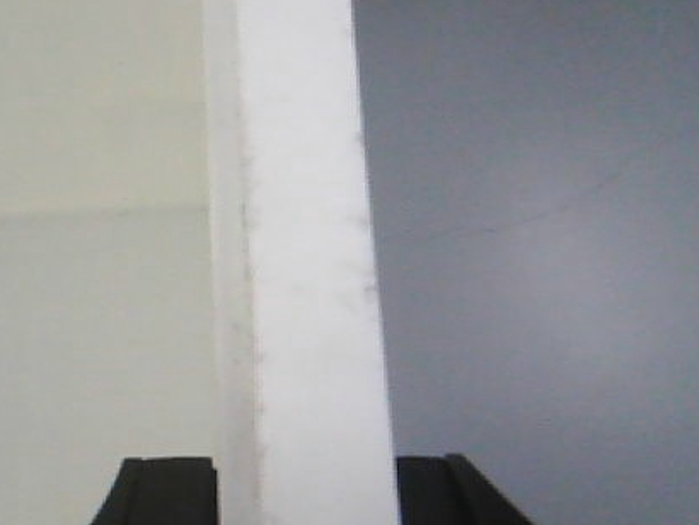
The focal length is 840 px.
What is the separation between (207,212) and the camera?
13.20 inches

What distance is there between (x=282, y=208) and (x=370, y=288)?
0.014m

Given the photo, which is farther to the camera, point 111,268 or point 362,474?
point 111,268

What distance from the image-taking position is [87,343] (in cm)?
32.1

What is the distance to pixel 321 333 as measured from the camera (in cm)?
9.2

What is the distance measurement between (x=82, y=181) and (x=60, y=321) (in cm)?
7.6

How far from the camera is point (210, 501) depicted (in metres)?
0.100

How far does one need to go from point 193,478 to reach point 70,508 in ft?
0.701

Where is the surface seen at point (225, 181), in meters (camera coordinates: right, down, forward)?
(-0.016, -0.010, 0.107)

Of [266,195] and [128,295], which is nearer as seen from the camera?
[266,195]

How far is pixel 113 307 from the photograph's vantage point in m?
0.325

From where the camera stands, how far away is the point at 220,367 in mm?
115

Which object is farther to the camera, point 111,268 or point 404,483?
point 111,268

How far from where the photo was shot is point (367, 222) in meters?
0.098

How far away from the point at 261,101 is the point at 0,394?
253mm

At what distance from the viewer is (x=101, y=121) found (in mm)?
240

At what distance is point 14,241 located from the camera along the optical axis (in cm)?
31.9

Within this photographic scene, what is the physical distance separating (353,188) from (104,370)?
243mm

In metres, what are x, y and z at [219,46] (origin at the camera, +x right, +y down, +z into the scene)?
(-0.017, -0.029, 0.112)

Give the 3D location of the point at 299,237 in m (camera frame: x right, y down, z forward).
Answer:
(-0.006, -0.003, 0.096)

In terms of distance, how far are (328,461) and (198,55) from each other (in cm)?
16.5
